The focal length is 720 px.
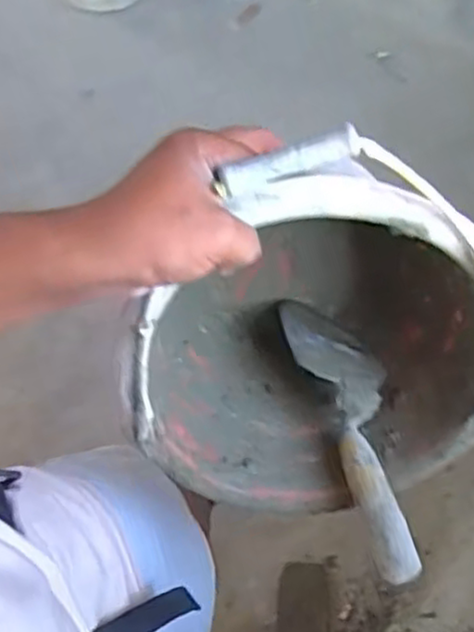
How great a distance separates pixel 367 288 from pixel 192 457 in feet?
0.78

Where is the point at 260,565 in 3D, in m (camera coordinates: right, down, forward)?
(0.044, 0.476, 1.329)

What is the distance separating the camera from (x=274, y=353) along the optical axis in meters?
0.69

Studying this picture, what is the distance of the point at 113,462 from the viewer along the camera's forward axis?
0.72 metres

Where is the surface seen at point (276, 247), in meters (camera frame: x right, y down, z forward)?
(0.037, -0.062, 0.672)

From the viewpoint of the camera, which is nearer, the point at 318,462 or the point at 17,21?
the point at 318,462

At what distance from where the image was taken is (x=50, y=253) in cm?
38.6

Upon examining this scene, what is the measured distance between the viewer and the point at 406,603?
129.1cm

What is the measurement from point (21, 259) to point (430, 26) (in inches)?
60.09

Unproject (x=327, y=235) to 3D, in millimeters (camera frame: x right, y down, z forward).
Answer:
(83, -73, 663)

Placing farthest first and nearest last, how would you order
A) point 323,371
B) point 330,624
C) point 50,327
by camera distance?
point 50,327
point 330,624
point 323,371

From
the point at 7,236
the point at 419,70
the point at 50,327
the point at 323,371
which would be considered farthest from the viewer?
the point at 419,70

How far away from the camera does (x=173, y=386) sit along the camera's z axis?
1.849 ft

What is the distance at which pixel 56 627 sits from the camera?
39.9cm

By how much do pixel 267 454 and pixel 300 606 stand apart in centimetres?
80.5

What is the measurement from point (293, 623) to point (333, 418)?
78.8cm

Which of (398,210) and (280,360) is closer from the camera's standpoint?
(398,210)

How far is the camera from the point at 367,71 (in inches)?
69.50

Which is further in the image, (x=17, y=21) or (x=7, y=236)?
(x=17, y=21)

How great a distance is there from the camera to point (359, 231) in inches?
25.85

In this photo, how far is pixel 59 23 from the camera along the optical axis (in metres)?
1.82

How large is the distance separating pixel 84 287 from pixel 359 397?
0.27 metres

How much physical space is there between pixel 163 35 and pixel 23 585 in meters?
1.63
